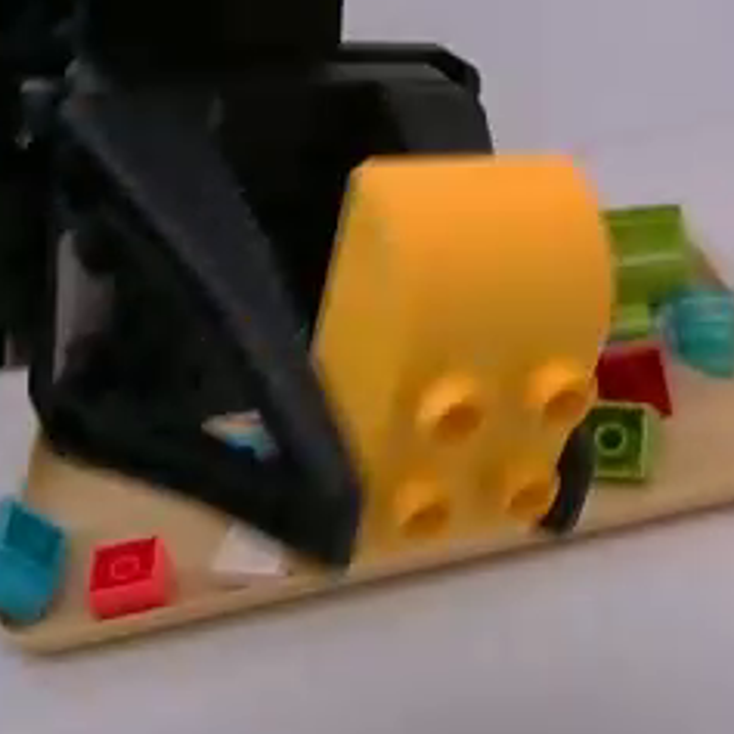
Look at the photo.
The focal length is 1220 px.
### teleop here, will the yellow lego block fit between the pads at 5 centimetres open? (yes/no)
Yes

